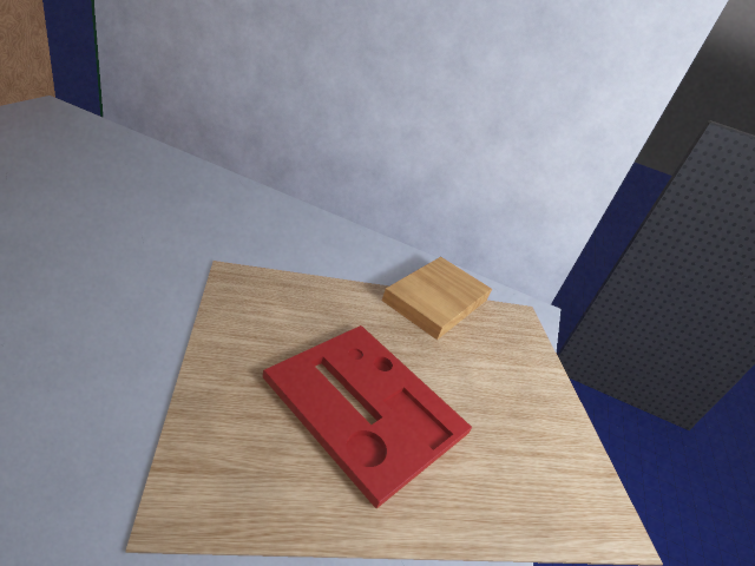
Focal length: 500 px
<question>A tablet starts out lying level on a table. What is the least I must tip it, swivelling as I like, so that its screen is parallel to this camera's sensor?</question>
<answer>55 deg.</answer>
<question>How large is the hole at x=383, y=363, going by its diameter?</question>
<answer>1in.</answer>
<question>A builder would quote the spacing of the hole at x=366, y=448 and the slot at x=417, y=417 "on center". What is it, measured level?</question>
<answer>3in.</answer>
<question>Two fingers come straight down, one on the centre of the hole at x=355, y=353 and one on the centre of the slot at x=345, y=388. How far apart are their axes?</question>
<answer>2in.</answer>
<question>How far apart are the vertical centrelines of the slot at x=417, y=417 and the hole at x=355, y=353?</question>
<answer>4in.</answer>
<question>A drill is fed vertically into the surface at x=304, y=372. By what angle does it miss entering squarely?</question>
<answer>0 deg.</answer>
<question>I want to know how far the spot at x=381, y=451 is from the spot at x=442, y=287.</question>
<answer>12in.</answer>
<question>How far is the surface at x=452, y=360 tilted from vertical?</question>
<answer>90 deg.</answer>
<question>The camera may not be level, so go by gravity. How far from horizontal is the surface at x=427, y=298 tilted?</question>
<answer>0 deg.</answer>
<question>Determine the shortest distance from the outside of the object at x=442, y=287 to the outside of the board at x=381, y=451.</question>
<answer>3in.</answer>
